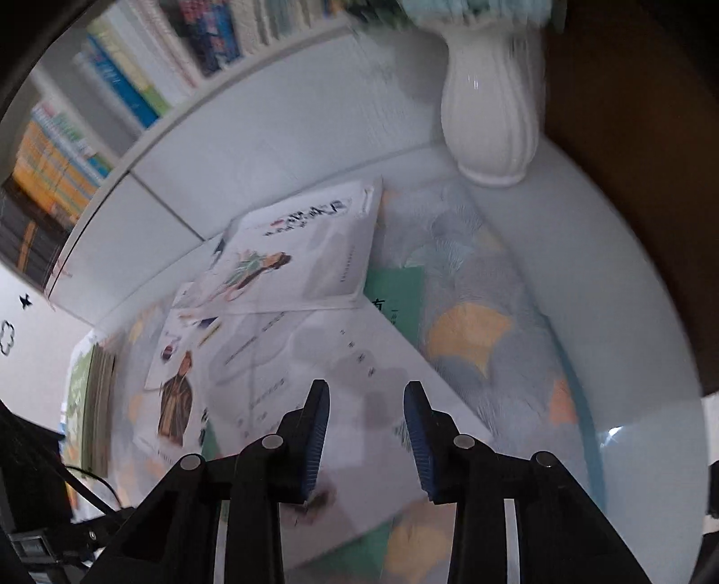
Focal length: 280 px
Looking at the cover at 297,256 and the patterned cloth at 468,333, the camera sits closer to the patterned cloth.
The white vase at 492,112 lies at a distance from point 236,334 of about 28.6 cm.
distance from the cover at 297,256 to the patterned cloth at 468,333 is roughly 17.0 cm
